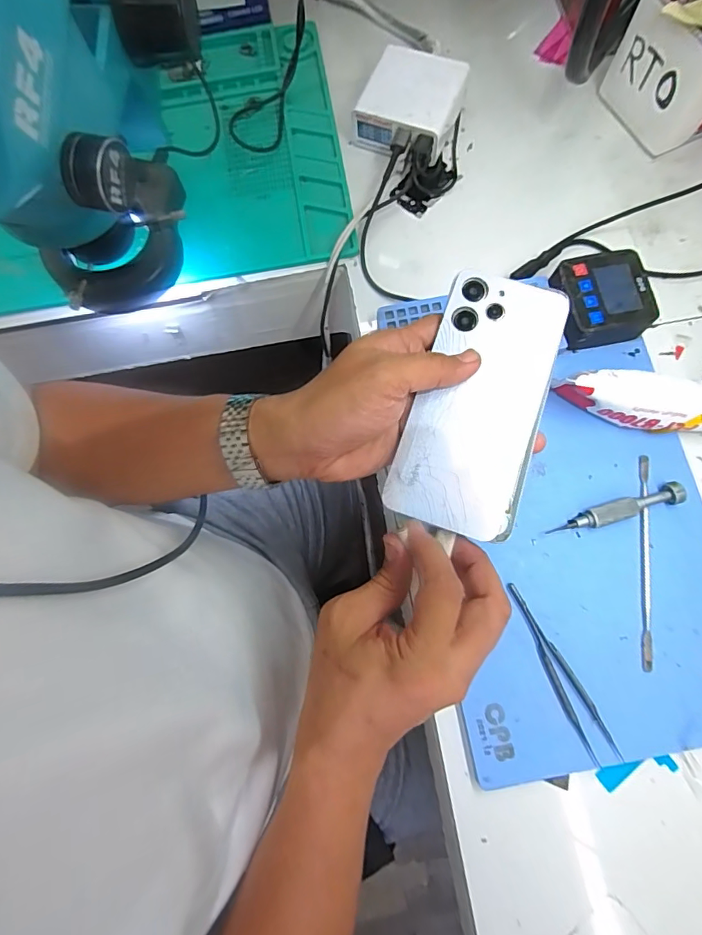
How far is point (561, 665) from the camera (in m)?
0.34
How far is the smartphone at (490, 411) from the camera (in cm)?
29.8
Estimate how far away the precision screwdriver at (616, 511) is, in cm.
36.4
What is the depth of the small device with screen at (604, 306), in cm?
39.9
